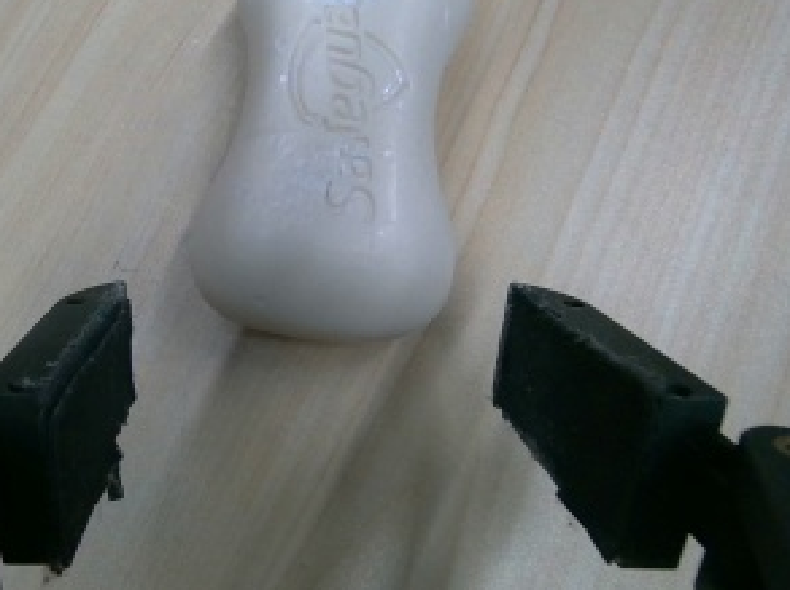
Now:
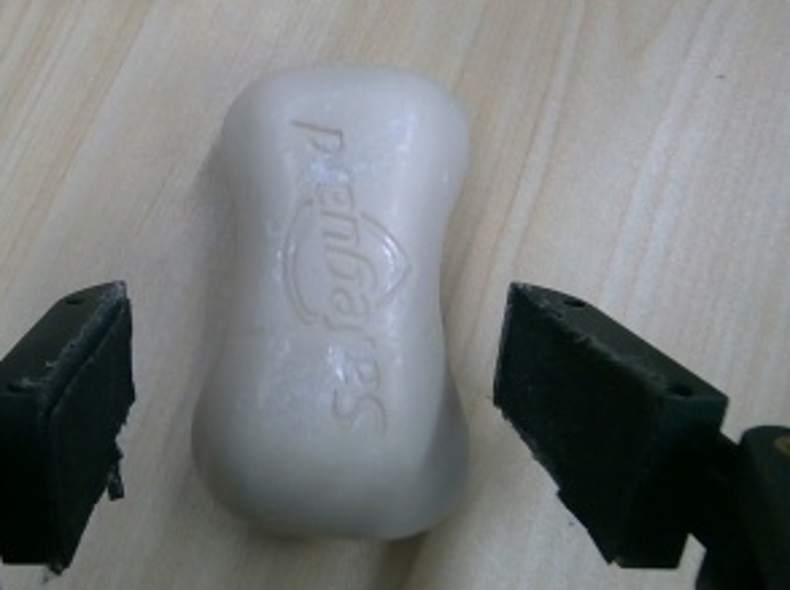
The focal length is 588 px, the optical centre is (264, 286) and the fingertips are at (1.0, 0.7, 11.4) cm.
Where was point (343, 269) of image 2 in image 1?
[345, 78]
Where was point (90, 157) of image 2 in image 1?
[113, 17]
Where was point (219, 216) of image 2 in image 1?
[232, 72]
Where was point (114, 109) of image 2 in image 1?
out of view
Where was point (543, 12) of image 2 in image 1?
out of view
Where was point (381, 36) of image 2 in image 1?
out of view
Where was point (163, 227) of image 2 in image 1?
[178, 81]
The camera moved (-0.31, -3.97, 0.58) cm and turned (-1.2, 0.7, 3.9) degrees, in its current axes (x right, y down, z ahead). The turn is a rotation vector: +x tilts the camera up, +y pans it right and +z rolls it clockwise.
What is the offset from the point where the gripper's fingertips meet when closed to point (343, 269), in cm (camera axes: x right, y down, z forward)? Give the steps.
Same point in image 1: (345, 78)
Lens distortion: small
With the camera's turn undone = (345, 78) rotated by (1.2, -0.7, -3.9) degrees = (323, 60)
Parallax in y = 60 - 269 = -209 px
Pixels from centre = 60 - 286 = -226 px
Depth = (focal length × move down - pixels from centre × move ahead) / parallax = (588 × (-3.97) - (-226) × 0.58) / (-209) = (-2334.36 - (-131.08)) / (-209) = -2203.28 / (-209) = 10.5 cm
Right of the camera = (x - centre x) × depth / focal length = (343 - 264) × 10.5 / 588 = 1.4 cm
Down from the camera = (y - centre y) × depth / focal length = (269 - 286) × 10.5 / 588 = -0.3 cm
Offset = (right, down, depth) - fingertips = (1.4, -0.3, 10.5) - (1.0, 0.7, 11.4) = (0.4, -1.0, -0.9) cm
Would closing now pinch that exact spot? maybe
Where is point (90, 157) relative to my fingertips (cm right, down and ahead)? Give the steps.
Same point in image 1: (113, 17)
Lens distortion: small
With the camera's turn undone = (113, 17) rotated by (1.2, -0.7, -3.9) degrees = (85, 12)
Parallax in y = 12 - 157 = -145 px
Pixels from centre = 12 - 286 = -274 px
Depth = (focal length × move down - pixels from centre × move ahead) / parallax = (588 × (-3.97) - (-274) × 0.58) / (-145) = (-2334.36 - (-158.92)) / (-145) = -2175.44 / (-145) = 15.0 cm
Right of the camera = (x - centre x) × depth / focal length = (90 - 264) × 15.0 / 588 = -4.4 cm
Down from the camera = (y - centre y) × depth / focal length = (157 - 286) × 15.0 / 588 = -3.3 cm
Offset = (right, down, depth) - fingertips = (-4.4, -3.3, 15.0) - (1.0, 0.7, 11.4) = (-5.4, -4.0, 3.6) cm
Would closing now pinch that exact spot? no
